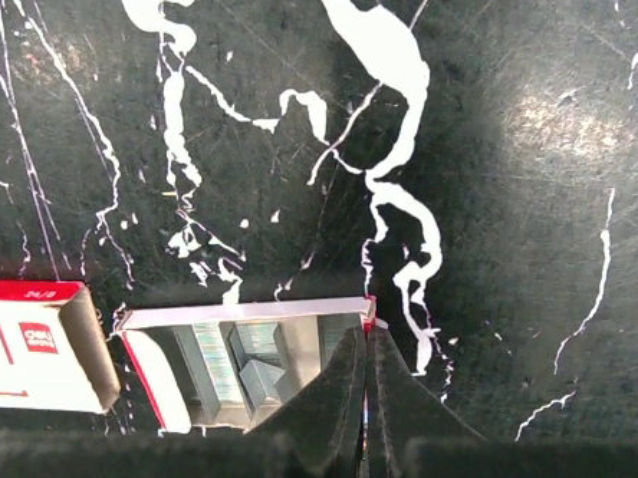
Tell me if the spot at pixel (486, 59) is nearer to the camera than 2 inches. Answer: No.
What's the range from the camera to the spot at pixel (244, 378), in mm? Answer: 162 millimetres.
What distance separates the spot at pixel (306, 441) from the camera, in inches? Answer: 3.0 inches.
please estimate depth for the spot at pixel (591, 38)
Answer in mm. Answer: 108 millimetres.
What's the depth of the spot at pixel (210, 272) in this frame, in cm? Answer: 15.1 centimetres.
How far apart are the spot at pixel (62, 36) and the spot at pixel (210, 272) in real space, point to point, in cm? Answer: 6.3 centimetres.
